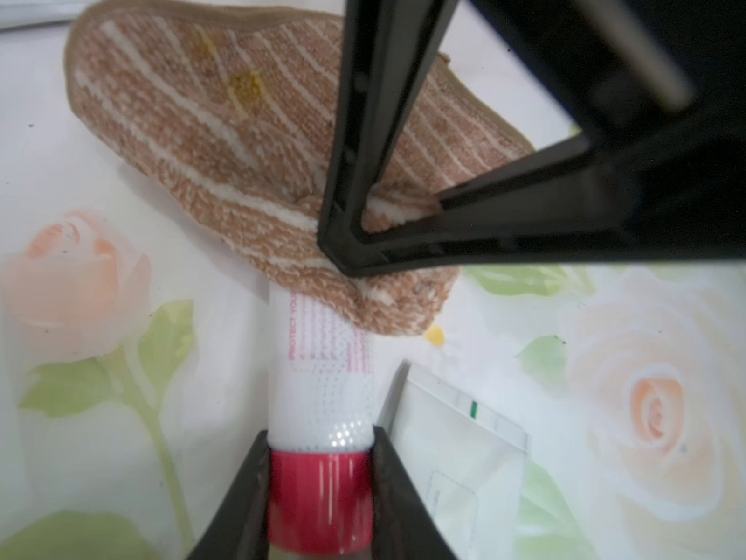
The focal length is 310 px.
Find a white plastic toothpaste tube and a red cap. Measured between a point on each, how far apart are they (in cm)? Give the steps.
White plastic toothpaste tube: at (321, 381), depth ≈ 8.4 cm
Red cap: at (321, 494), depth ≈ 7.6 cm
Gap across the image ≈ 2.3 cm
Depth gap = 8.4 - 7.6 = 0.8 cm
Distance = √(gap across the image² + depth gap²) = √(2.3² + 0.8²) = 2.4 cm
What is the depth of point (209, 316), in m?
0.106
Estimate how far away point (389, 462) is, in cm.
7.9
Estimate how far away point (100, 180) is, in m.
0.114
